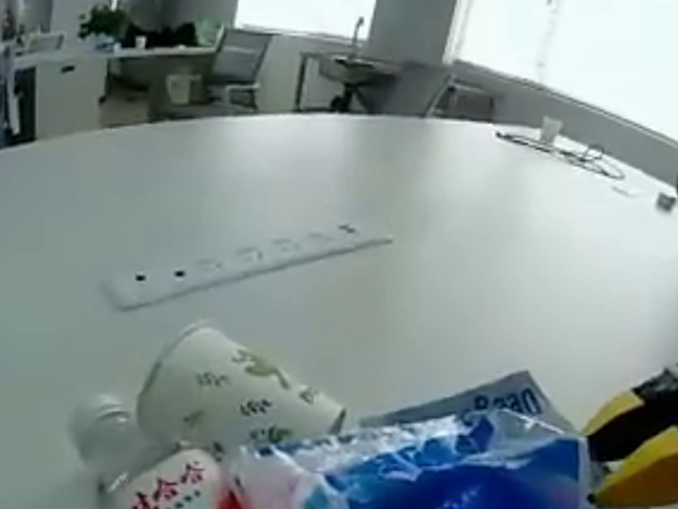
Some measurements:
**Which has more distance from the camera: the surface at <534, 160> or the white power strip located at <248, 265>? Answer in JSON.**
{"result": "surface at <534, 160>"}

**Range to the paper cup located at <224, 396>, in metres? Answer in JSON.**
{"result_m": 0.200}

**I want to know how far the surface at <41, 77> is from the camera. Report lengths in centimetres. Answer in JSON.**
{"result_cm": 233.4}

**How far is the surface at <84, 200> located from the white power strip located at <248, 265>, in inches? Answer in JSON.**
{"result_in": 9.8}

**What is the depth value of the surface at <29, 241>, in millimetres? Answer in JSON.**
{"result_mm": 425}

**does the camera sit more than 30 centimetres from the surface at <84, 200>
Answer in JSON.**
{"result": true}

